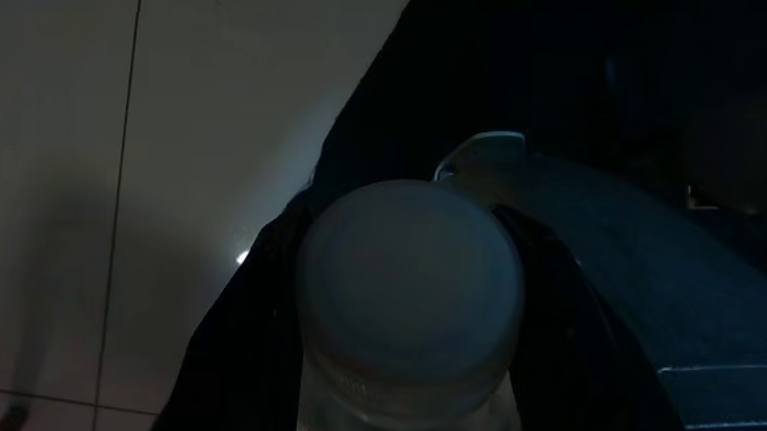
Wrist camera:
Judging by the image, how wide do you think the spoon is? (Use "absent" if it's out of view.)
absent
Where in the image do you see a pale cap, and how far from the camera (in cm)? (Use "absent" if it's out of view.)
<408, 287>, 8.1cm
